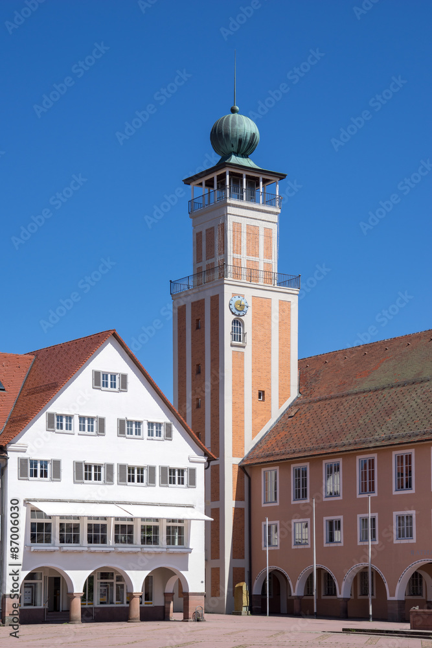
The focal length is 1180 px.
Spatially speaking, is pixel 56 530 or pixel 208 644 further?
pixel 56 530

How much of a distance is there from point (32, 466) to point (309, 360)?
2610 cm

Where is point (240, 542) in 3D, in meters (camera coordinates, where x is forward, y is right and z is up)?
(69.56, 1.45, -12.86)

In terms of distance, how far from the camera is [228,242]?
245ft

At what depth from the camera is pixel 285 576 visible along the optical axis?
2667 inches

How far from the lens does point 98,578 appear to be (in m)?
58.5

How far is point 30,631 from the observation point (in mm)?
49875

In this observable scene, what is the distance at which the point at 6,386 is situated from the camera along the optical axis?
60719 millimetres

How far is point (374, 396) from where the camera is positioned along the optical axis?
65.9m

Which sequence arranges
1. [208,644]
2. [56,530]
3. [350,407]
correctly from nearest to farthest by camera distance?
[208,644], [56,530], [350,407]

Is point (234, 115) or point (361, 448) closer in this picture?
point (361, 448)

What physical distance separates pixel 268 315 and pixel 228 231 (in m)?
5.90

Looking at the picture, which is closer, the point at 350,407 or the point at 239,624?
the point at 239,624

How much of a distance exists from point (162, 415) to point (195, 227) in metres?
19.9

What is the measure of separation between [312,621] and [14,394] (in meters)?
18.9

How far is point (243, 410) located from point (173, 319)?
8.94 metres

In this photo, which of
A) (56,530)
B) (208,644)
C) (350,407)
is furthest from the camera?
(350,407)

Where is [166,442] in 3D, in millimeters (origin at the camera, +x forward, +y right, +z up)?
(60875, -2535, -6120)

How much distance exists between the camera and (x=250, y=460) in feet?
230

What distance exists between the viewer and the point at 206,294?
243 feet

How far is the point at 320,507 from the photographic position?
6425 cm

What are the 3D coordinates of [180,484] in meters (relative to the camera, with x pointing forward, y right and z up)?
(60.88, -1.83, -8.25)

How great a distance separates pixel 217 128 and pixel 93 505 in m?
30.3
